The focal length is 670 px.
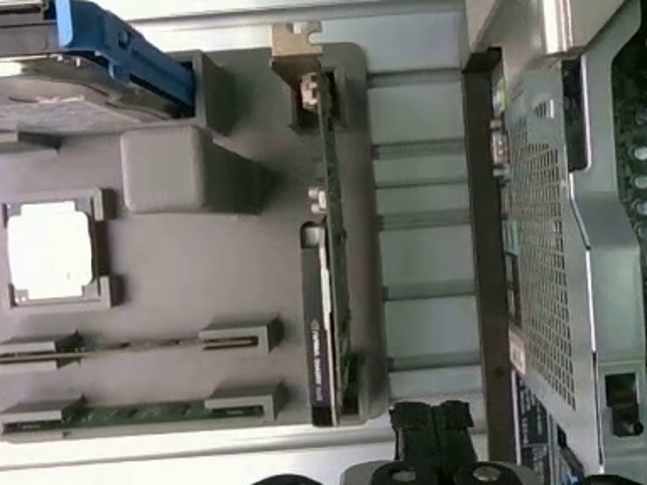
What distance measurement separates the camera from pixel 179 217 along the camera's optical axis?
0.372 m

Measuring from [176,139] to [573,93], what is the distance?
13.4 cm

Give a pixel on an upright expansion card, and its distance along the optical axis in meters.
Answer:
(326,271), 0.291 meters

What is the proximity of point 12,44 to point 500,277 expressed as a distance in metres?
0.244

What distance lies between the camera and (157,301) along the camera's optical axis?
0.375 m

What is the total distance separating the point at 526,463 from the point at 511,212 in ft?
0.452

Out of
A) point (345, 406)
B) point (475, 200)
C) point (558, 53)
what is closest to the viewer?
point (558, 53)

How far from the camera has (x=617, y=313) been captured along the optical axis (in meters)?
0.195

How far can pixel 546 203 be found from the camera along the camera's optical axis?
0.243m

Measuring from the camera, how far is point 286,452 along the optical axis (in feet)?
1.247

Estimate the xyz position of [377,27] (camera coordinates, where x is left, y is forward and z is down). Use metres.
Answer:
(-0.030, 0.366, -0.119)

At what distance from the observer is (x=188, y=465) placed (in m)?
0.387

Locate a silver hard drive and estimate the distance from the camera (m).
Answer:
(16,66), 0.230 m

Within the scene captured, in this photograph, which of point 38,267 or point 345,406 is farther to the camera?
point 38,267

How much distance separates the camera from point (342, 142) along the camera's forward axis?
36.3 centimetres

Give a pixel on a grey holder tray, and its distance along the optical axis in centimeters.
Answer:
(184, 174), 23.2 centimeters

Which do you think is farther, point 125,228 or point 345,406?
point 125,228

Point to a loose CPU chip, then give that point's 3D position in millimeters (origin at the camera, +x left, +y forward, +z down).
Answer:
(53, 252), at (141, 367, 5)

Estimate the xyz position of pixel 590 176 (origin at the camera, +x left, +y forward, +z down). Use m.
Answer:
(-0.088, 0.210, -0.022)

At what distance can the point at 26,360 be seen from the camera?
0.363 meters

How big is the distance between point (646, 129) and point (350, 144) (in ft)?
0.520
